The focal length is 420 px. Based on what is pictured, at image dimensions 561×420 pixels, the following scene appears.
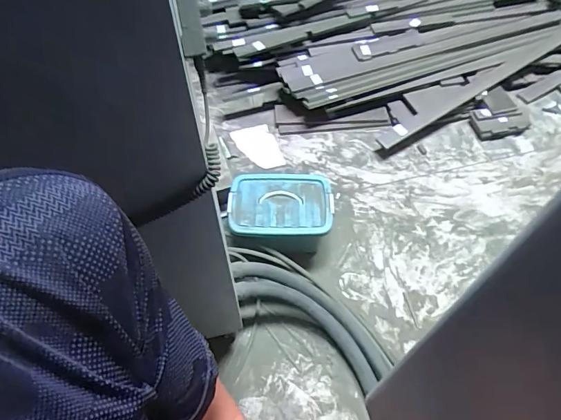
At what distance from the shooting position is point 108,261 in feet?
0.79

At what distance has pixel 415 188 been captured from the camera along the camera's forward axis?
2113 mm

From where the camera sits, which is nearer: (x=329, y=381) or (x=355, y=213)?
(x=329, y=381)

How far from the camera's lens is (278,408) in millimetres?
1495

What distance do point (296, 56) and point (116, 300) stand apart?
93.26 inches

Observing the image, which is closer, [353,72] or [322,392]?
[322,392]

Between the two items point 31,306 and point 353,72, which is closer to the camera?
point 31,306

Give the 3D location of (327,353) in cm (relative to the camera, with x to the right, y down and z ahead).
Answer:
(17.8, 54.7, 160.1)

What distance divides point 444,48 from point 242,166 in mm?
1450

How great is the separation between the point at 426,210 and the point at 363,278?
0.53 metres

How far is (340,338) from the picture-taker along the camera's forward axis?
5.242ft

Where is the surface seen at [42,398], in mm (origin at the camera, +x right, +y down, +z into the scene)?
(-116, 91, 204)

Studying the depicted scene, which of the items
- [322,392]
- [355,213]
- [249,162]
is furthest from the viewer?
[249,162]

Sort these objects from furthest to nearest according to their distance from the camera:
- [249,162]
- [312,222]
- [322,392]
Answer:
1. [249,162]
2. [312,222]
3. [322,392]

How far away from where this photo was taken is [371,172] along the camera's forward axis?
215.3cm

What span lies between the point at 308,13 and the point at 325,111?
0.67 metres

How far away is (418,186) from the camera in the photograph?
6.984 feet

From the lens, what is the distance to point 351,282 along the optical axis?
180.2 centimetres

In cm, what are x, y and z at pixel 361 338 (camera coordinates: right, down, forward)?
(30.6, 48.2, 157.9)

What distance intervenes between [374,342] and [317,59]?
1571 millimetres

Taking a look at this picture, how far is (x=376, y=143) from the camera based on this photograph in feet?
7.47

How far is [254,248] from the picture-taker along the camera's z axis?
1.73 metres

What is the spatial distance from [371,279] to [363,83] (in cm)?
113.3
